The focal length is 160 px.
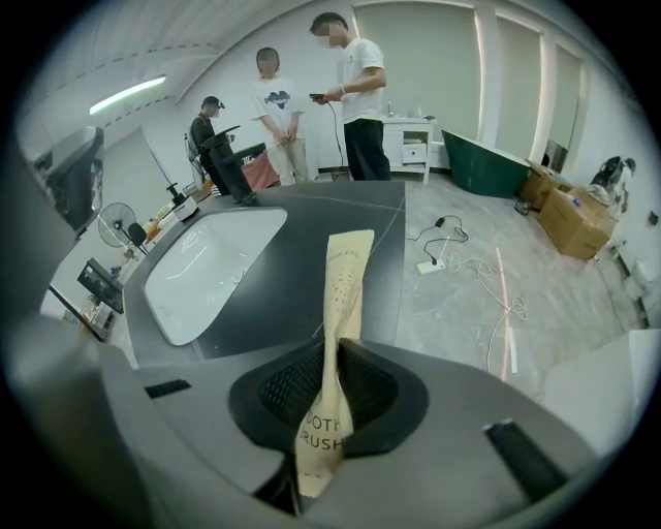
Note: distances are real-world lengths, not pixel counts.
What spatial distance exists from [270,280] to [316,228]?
103 mm

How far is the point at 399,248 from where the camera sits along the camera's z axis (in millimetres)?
185

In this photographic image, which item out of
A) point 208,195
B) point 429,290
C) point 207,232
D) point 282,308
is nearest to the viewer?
point 282,308

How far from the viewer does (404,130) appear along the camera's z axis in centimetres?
140.9

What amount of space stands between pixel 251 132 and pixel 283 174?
2.29m

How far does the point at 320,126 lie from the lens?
6.811ft

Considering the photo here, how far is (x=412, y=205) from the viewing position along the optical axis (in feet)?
5.05

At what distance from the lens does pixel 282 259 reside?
20.4 cm

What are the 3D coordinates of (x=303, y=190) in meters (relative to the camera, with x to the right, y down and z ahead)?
(-0.064, -0.159, 0.336)

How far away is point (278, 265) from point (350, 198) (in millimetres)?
175

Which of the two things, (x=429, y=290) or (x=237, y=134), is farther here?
(x=237, y=134)

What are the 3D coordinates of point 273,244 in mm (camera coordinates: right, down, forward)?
(-90, -24, 231)

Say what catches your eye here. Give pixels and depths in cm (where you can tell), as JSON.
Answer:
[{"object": "dark sink counter", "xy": [346, 212], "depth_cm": 24.8}, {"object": "toothbrush packet", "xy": [346, 293]}]

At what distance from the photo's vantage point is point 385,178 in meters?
1.15

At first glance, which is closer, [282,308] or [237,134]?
[282,308]

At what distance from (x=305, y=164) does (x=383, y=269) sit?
1.76m

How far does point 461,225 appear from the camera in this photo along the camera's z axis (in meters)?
1.21

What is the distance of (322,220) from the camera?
0.802ft
